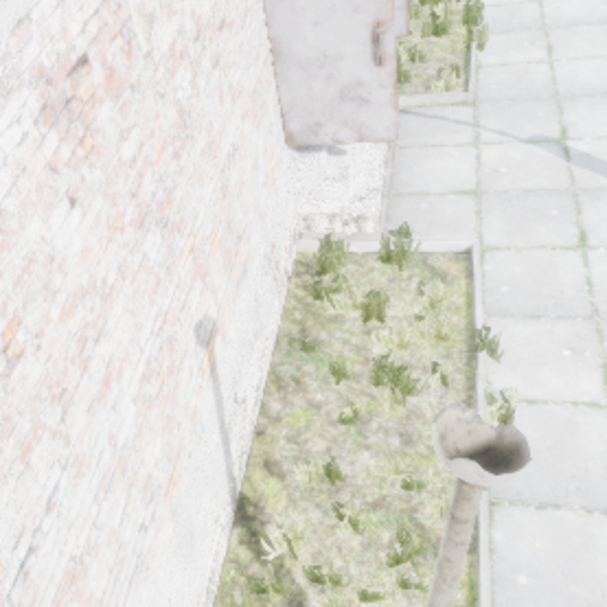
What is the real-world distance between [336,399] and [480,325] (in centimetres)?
155

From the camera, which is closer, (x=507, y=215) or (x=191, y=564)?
(x=191, y=564)

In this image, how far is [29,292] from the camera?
2.85 metres

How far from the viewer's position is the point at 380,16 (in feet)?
21.3

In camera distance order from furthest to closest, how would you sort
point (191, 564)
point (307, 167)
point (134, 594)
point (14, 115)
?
point (307, 167) > point (191, 564) > point (134, 594) > point (14, 115)

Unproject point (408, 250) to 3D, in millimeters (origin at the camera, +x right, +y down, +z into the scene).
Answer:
(1073, -570, 7752)

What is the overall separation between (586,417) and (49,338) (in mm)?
4824

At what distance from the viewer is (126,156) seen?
3730 mm

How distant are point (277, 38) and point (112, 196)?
381cm

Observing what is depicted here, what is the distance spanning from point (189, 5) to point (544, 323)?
14.6 feet

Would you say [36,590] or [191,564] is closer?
[36,590]

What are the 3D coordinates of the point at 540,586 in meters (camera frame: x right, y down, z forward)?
(1.65, 2.02, 5.34)

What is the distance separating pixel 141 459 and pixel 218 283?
1.74 meters

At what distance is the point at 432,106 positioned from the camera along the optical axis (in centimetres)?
1002

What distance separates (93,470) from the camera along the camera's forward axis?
3445 mm

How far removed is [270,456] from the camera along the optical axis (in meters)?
6.31

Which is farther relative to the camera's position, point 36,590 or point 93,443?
point 93,443

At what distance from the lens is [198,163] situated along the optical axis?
16.0ft

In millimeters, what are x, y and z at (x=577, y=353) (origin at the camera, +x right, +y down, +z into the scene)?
(2415, 451, 6754)

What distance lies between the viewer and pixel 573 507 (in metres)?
5.73

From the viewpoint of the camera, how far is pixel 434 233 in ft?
26.7

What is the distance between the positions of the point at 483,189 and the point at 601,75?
2.88 meters

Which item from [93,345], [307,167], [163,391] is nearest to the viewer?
[93,345]
